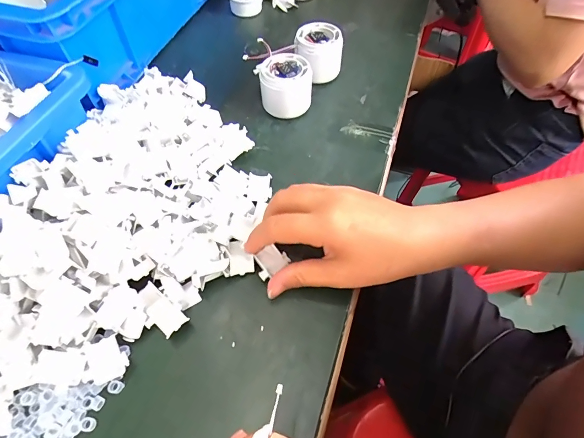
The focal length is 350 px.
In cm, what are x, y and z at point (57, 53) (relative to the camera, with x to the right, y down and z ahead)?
(-22.7, -16.0, 34.1)

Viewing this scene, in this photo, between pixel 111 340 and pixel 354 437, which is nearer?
pixel 111 340

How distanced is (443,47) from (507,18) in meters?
1.737

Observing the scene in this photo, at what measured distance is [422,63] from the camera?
4.698ft

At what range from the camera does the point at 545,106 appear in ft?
1.934

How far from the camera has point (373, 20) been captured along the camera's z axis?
563 millimetres

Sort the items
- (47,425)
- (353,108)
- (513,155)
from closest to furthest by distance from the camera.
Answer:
(47,425)
(353,108)
(513,155)

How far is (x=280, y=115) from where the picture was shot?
1.363ft

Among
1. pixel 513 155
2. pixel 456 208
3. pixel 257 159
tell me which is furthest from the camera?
pixel 513 155

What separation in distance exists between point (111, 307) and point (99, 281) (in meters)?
0.026

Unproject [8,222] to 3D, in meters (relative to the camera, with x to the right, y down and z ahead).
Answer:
(-0.219, 0.003, 0.273)

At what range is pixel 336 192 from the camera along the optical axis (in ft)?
0.890

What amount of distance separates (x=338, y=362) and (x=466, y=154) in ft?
1.972

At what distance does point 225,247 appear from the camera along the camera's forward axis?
12.08 inches

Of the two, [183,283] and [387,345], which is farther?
[387,345]

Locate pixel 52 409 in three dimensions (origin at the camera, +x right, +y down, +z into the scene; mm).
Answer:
(-165, 132, 244)

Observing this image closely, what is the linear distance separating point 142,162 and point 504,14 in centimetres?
49.0

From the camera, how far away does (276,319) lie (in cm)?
28.4

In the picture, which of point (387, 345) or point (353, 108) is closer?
point (353, 108)

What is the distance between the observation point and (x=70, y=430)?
0.786ft

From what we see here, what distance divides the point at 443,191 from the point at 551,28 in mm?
946

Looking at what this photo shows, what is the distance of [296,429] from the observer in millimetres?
245

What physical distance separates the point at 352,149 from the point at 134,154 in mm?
223
